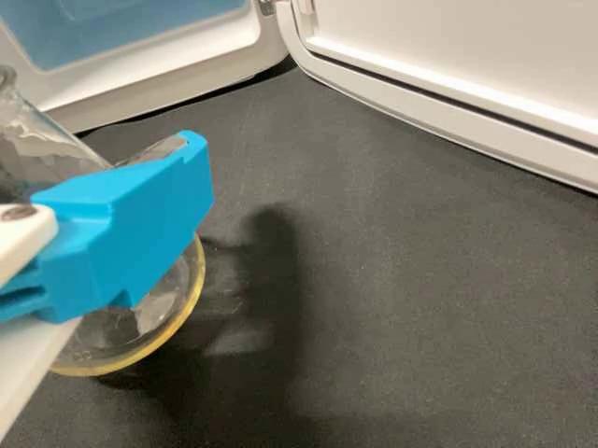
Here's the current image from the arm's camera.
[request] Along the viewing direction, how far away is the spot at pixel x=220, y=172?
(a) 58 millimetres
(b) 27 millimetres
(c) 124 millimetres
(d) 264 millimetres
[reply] d
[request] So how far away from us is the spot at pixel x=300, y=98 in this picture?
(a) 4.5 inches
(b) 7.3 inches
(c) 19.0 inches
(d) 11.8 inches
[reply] d
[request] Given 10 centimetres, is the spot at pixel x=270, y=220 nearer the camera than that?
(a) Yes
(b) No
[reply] b
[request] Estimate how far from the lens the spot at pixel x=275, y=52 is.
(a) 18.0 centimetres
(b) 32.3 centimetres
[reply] b
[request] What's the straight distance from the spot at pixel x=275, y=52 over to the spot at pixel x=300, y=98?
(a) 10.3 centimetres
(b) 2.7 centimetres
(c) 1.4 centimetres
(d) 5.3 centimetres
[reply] d
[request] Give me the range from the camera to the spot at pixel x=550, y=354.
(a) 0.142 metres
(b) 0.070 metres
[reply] a
